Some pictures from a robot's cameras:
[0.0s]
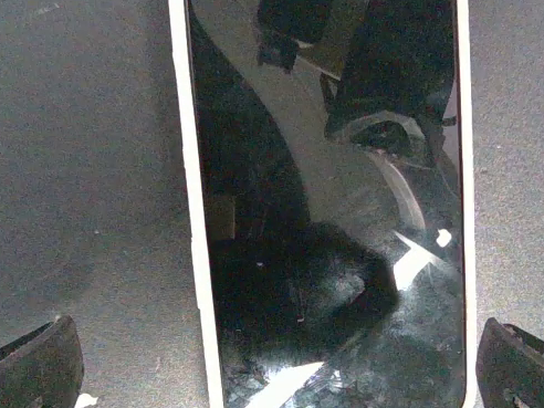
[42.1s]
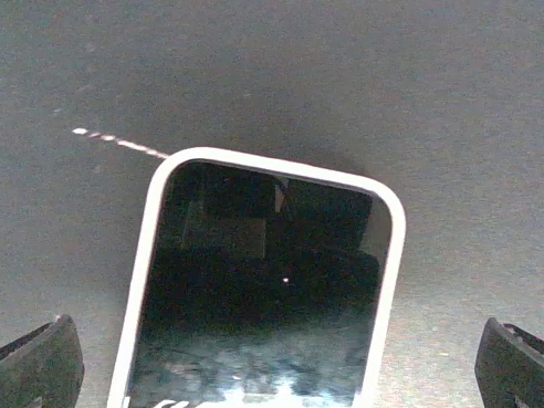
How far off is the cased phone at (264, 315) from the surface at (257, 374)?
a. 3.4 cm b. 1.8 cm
b. 1.8 cm
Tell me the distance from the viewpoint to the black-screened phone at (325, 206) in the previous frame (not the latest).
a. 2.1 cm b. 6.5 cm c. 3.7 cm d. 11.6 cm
d. 11.6 cm
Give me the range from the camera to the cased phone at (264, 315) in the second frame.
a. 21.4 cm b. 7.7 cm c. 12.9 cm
c. 12.9 cm
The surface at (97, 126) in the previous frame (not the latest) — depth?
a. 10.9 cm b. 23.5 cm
a. 10.9 cm
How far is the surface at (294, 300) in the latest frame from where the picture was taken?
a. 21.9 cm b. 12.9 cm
b. 12.9 cm
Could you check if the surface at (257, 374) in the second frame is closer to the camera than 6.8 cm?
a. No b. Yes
a. No
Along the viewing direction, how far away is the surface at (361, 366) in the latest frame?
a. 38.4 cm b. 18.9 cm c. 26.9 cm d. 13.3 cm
d. 13.3 cm
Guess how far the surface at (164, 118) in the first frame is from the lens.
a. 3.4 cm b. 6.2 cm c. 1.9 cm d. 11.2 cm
d. 11.2 cm
